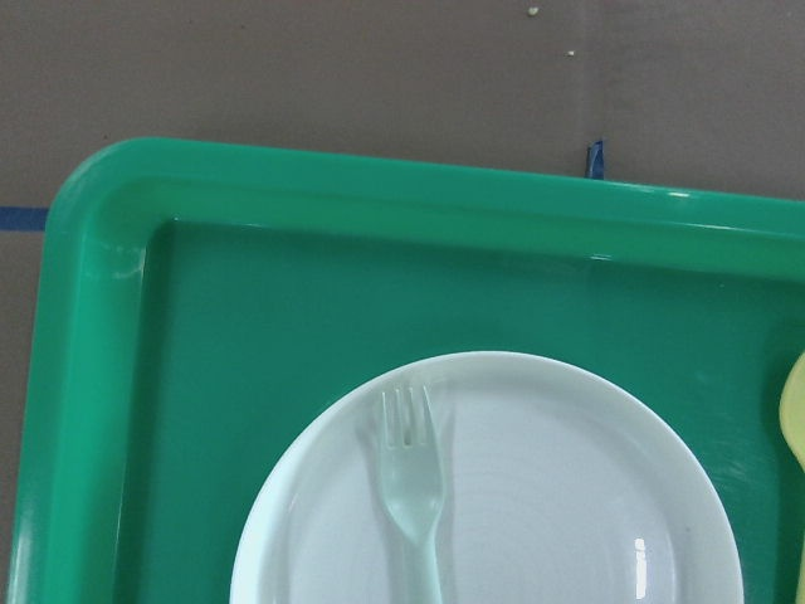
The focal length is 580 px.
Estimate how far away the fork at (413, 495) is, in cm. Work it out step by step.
Real size ≈ 2.4 cm
Edge pixels: (383, 499), (444, 493)
Size in the image = sqrt((444 - 383)^2 + (499 - 493)^2) = 61 px
Distance from the camera = focal length * real size / size in the image = 580 * 2.4 / 61 = 22.8 cm
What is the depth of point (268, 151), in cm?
20.3
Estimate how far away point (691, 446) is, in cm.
23.5
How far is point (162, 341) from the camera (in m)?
0.23
